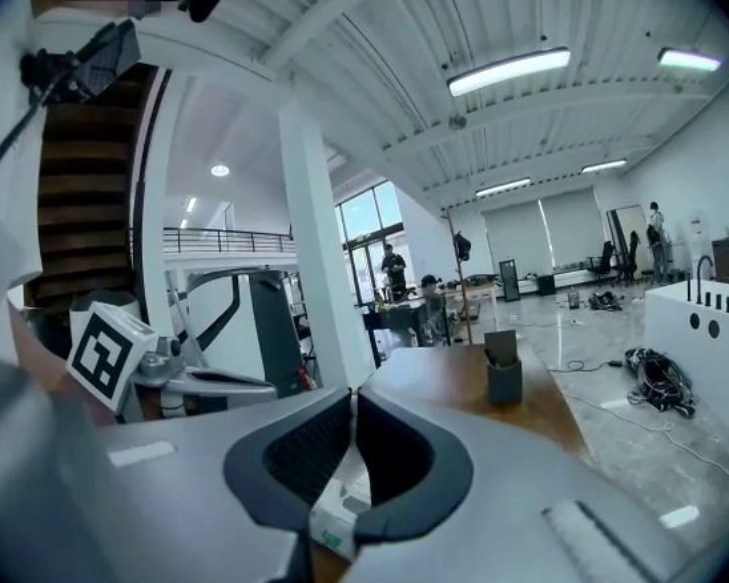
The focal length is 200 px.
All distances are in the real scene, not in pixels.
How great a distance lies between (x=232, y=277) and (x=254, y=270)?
6.17 inches

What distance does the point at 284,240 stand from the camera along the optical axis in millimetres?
7484

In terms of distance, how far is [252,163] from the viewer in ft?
16.290

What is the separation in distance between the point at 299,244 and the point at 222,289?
0.556m

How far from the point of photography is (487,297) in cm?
497.2

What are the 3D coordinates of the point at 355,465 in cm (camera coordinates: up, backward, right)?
(-35.2, -33.2, -1.4)

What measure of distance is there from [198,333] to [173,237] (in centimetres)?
635.1

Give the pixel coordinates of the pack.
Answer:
[337,511]

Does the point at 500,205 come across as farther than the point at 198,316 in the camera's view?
Yes

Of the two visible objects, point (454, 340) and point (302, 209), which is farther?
point (454, 340)

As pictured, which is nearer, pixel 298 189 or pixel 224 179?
pixel 298 189

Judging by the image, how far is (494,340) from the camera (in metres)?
0.462

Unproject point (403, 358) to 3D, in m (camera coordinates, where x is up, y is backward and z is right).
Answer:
(-0.293, -0.845, 0.172)

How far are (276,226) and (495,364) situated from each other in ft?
26.546

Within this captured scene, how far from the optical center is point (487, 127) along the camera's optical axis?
2.015 m

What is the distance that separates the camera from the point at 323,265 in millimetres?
1114

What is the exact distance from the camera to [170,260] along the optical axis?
4.161 metres

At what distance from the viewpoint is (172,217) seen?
453.9cm
